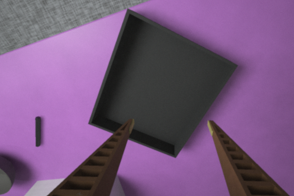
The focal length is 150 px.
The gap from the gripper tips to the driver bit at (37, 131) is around 34.6 centimetres.
